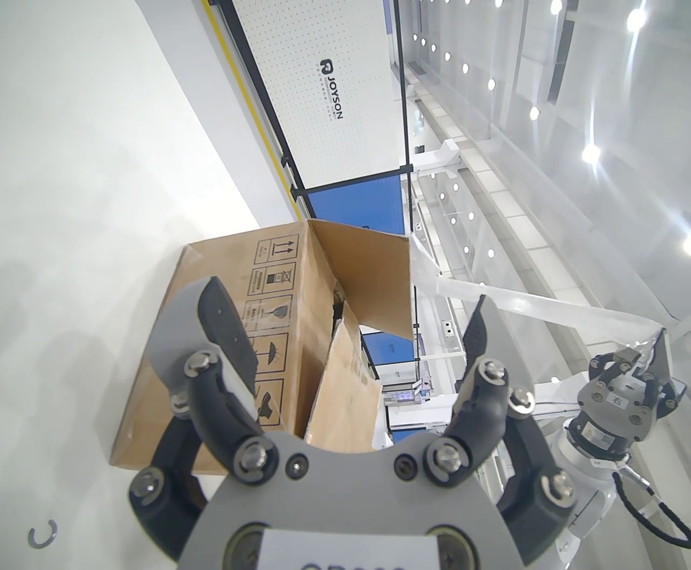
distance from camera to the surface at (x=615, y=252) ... 3.972m.
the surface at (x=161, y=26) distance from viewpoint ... 1.062m.
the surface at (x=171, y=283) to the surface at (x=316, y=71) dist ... 2.167m.
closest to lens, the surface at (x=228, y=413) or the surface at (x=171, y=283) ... The surface at (x=228, y=413).
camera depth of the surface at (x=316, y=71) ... 1.803m.
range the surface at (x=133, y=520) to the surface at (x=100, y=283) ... 0.205m.
